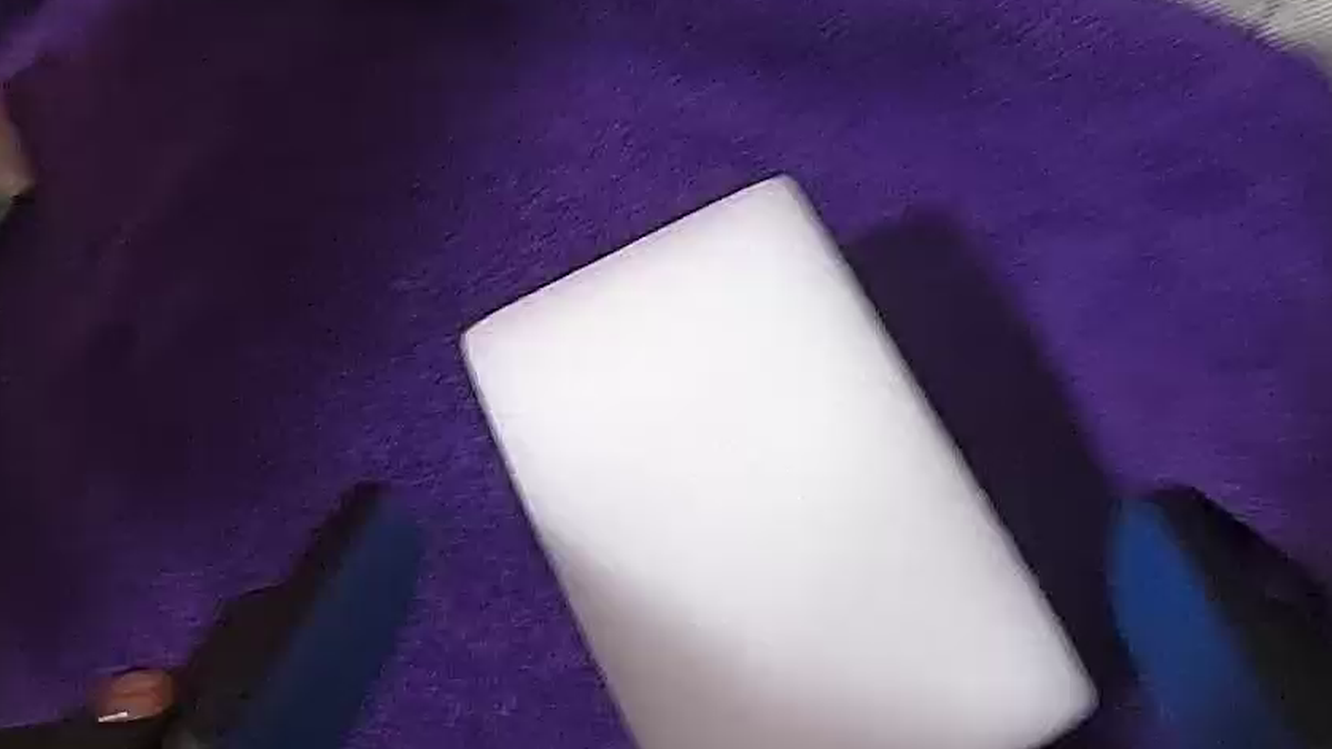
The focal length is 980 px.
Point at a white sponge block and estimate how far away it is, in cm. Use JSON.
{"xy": [822, 640], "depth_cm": 10.3}
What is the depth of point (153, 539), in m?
0.144
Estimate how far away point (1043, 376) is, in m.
0.134
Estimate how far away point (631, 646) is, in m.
0.107
